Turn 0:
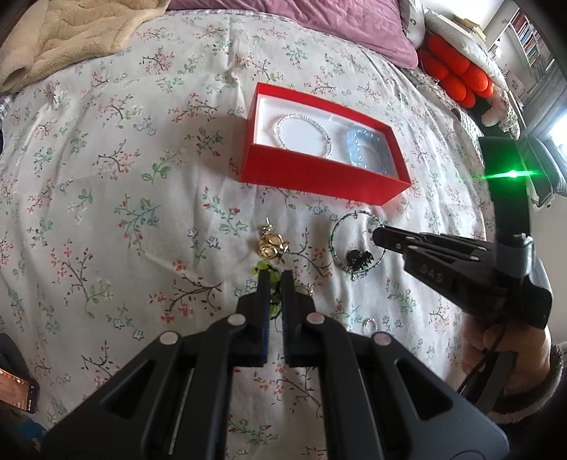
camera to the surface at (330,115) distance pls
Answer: 22.4 cm
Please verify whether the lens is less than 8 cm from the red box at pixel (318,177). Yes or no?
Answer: No
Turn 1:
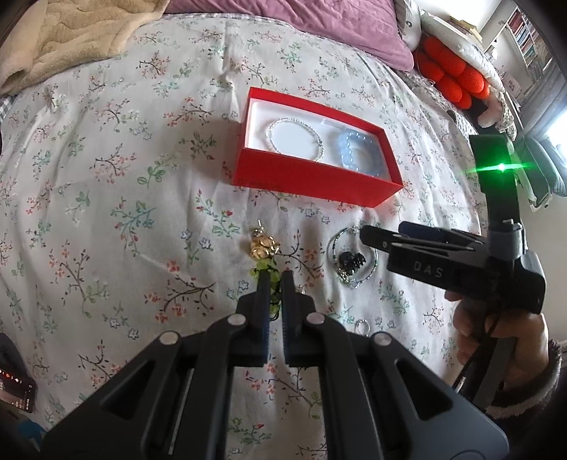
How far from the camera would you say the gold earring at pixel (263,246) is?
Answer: 19.0 cm
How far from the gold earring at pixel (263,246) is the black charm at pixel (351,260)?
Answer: 9.3 cm
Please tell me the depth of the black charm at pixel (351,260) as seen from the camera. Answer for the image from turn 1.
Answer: 21.1 cm
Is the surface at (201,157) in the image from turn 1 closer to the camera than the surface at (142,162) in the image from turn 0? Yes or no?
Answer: No
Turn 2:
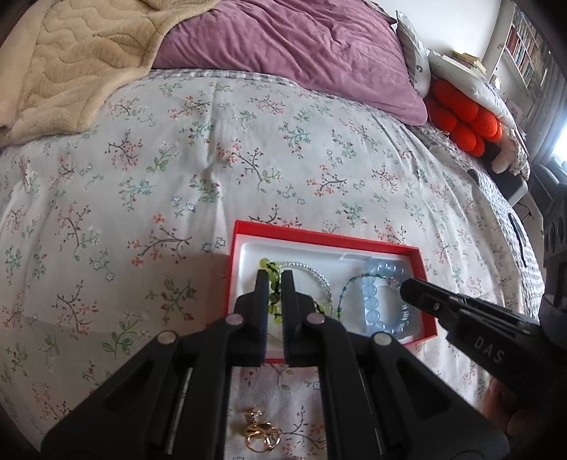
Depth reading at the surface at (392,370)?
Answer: 4.9 cm
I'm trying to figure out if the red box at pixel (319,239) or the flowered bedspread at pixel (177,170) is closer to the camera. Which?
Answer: The red box
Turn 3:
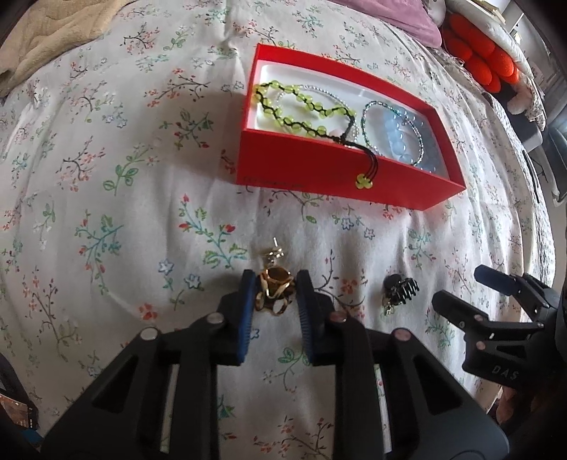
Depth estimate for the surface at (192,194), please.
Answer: 13.3 cm
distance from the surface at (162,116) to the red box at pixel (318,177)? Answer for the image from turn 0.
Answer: 18.5 cm
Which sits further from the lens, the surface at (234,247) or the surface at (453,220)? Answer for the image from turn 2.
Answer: The surface at (453,220)
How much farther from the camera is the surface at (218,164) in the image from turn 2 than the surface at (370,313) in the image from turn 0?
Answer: 4.5 cm
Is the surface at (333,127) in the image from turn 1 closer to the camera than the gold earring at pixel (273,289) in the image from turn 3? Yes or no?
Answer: No
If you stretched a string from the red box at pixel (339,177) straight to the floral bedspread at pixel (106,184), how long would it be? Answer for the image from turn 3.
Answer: 15.8 cm
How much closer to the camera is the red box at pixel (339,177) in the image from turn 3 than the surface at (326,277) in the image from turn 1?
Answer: 7.0 cm
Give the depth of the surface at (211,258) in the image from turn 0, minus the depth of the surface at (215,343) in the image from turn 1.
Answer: 10.4 cm
